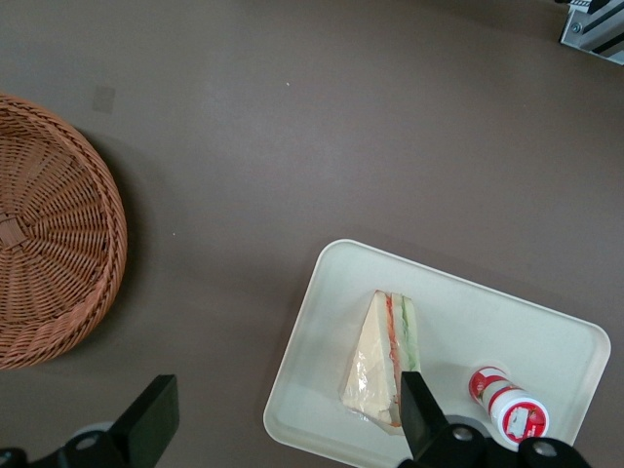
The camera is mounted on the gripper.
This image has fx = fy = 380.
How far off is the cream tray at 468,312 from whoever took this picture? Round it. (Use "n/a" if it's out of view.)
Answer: 46 centimetres
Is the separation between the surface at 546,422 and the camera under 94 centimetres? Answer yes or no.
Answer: yes
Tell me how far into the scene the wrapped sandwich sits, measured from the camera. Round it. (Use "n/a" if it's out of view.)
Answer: 40 centimetres
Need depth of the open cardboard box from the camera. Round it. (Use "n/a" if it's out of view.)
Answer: n/a
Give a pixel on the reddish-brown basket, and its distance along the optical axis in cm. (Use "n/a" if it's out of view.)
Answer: 49,264, 44 centimetres
